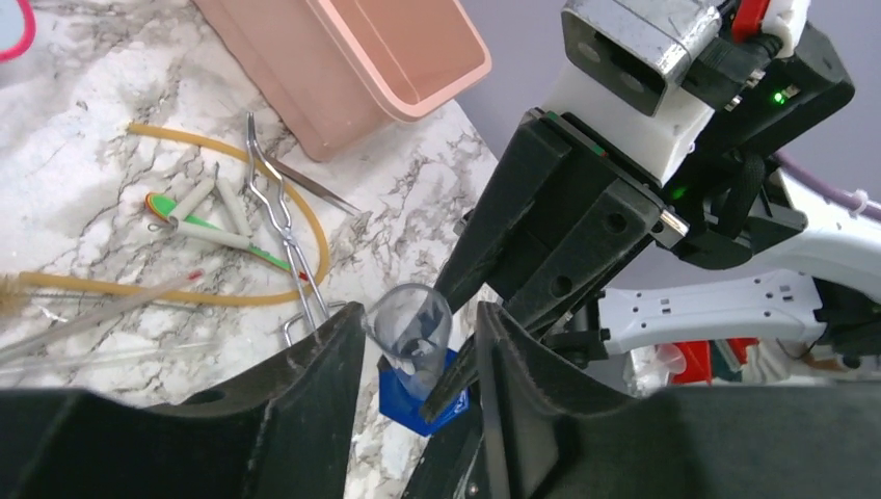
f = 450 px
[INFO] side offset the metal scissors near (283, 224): Left 14 centimetres.
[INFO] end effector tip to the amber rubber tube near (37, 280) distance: 28 centimetres.
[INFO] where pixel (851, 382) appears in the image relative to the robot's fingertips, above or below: Below.
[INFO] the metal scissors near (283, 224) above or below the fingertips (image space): Above.
